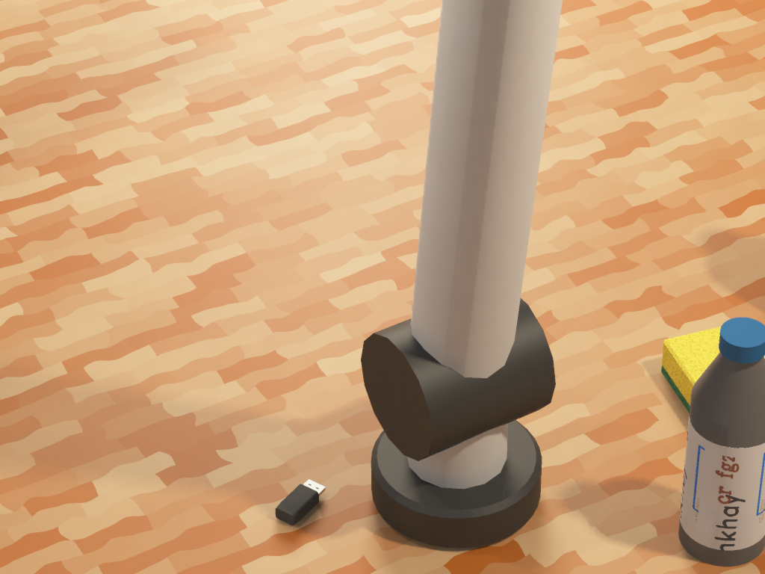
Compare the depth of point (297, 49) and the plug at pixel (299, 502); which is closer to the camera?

the plug at pixel (299, 502)

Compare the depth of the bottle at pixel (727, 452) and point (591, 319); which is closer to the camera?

the bottle at pixel (727, 452)

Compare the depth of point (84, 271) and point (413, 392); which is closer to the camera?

point (413, 392)

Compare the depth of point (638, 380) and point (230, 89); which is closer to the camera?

point (638, 380)

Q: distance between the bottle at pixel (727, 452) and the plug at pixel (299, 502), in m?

0.30 meters

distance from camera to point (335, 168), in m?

1.94 meters

